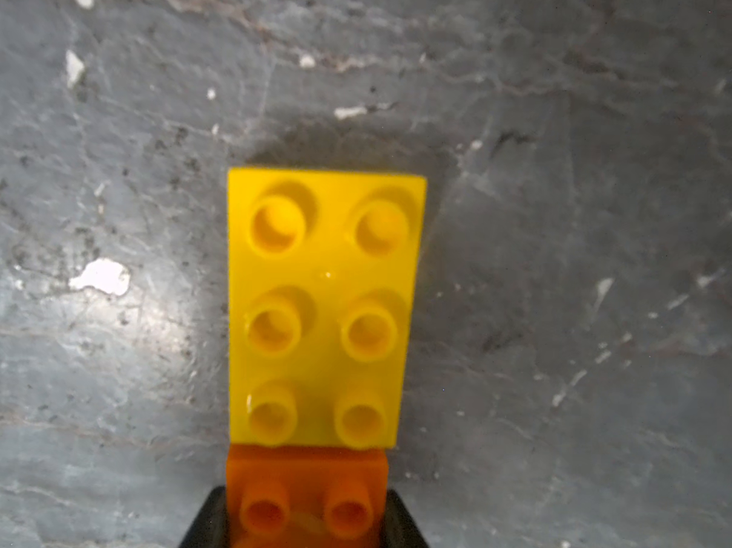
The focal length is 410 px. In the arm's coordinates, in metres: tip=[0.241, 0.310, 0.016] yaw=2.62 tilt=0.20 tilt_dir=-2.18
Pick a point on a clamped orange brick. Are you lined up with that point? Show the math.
Clamped orange brick: at (306, 545)
Where the gripper would land: (312, 508)
Error right in the image: about -0.001 m
Error up in the image: about 0.003 m
Image right, in the arm's axes = (cos(yaw), sin(yaw)) = (cos(2.62), sin(2.62)) = (-0.867, 0.498)
Image up, in the arm's axes = (-sin(yaw), cos(yaw)) = (-0.498, -0.867)
Move = error right * image right + error up * image up = -0.001 * (-0.867, 0.498) + 0.003 * (-0.498, -0.867) = (-0.001, -0.003) m
Target = tip + move = (0.241, 0.310) + (-0.001, -0.003) = (0.240, 0.307) m
Distance to move = sqrt((-0.001)^2 + (-0.003)^2) = 0.003 m
Lined up (within 0.02 m)? 0.003 < 0.02, so yes
